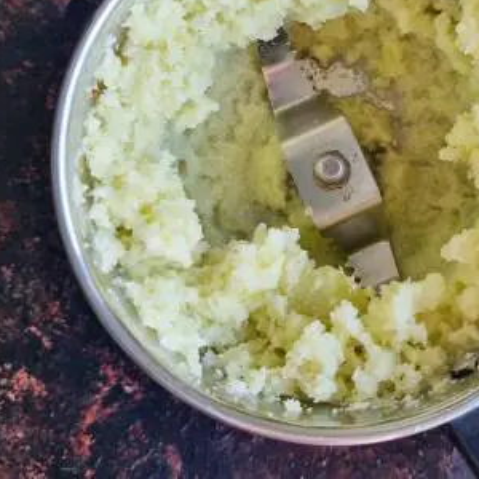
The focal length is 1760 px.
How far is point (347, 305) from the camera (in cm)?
37.4
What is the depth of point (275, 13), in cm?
39.0
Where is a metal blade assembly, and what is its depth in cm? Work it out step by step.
Pixel: (328, 163)
Endpoints: (270, 42), (382, 281)
Size in pixels = sqrt((382 - 270)^2 + (281 - 42)^2) = 264 px
Actual size ≈ 6.0 cm
Distance from the camera = focal length * actual size / size in pixels = 1760 * 6.0 / 264 = 40.0 cm
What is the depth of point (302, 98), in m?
0.401
